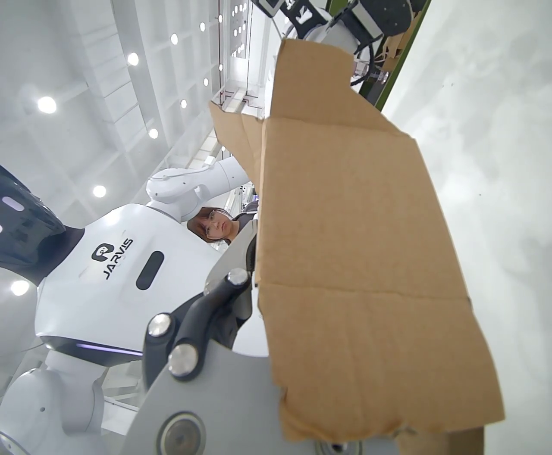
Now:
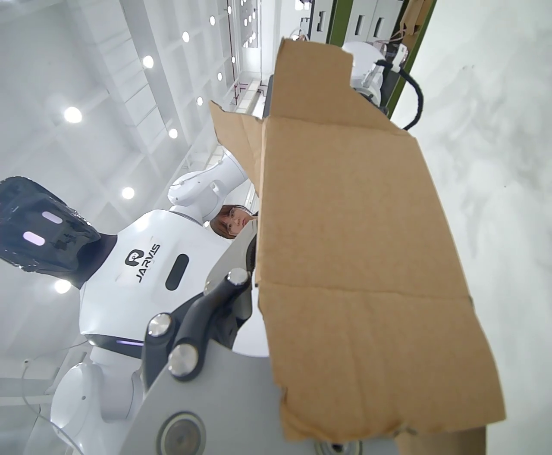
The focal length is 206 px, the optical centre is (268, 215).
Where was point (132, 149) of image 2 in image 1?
[108, 145]
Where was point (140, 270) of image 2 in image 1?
[109, 266]
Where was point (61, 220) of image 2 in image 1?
[23, 208]
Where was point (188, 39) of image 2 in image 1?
[177, 42]
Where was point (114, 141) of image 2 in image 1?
[89, 136]
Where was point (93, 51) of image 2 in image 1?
[76, 42]
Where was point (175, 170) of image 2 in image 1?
[152, 172]
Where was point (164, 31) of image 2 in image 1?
[153, 31]
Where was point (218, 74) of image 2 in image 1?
[205, 79]
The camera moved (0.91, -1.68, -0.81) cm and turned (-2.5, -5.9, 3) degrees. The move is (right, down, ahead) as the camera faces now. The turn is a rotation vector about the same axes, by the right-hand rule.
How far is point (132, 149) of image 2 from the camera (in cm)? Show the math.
Match in image 1: (108, 145)
Lens distortion: too large to triangulate
Depth ≈ 437.9 cm
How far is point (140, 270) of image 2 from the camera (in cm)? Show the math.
Match in image 1: (109, 266)
Lens distortion: too large to triangulate
Depth ≈ 34.6 cm
